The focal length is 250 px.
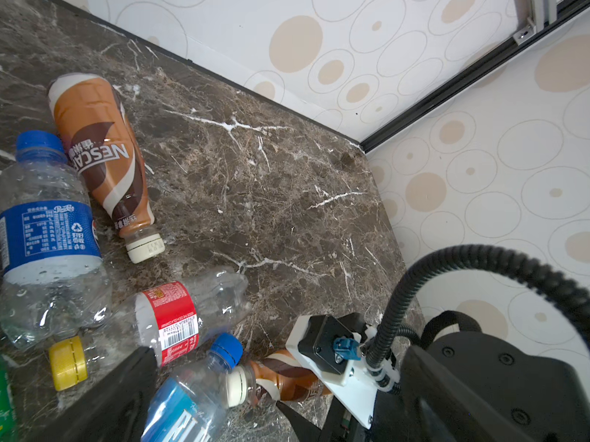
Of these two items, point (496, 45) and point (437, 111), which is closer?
point (496, 45)

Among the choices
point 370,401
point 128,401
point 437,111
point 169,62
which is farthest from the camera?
point 437,111

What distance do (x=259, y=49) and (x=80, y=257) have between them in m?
0.440

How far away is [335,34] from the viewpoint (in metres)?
0.475

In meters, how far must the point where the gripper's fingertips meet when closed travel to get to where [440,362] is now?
0.121

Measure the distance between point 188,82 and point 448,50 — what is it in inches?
22.50

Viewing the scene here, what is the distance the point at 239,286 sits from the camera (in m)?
0.264

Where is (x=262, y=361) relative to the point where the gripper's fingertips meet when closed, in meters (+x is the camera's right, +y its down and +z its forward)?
(-0.029, 0.094, 0.176)

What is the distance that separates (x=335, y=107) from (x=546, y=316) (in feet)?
2.097

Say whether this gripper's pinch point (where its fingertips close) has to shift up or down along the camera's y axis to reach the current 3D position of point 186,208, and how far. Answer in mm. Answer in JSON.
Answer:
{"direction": "up", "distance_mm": 65}

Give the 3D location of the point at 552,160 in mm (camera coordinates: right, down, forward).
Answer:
(542, -119, 564)

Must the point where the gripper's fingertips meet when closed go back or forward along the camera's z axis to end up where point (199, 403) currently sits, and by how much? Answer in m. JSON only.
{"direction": "forward", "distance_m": 0.102}

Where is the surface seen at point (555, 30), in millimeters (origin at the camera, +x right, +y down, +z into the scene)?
(544, -376, 562)

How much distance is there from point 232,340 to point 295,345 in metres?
0.083

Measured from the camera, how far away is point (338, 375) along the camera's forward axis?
0.185 metres

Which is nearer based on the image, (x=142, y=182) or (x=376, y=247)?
(x=142, y=182)

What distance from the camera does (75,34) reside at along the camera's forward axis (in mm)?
277

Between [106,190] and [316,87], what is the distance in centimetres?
50.1

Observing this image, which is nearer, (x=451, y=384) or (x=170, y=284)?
(x=451, y=384)

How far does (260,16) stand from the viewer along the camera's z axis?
1.327ft

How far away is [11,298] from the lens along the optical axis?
139mm

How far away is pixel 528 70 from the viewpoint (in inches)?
23.33

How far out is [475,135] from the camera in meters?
0.655

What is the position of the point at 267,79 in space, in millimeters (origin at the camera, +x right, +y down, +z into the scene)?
(-60, -278, 517)

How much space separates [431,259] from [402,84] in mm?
679

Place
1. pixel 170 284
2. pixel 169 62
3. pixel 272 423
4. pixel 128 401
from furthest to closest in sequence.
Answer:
pixel 169 62, pixel 272 423, pixel 170 284, pixel 128 401

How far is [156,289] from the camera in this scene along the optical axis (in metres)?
0.207
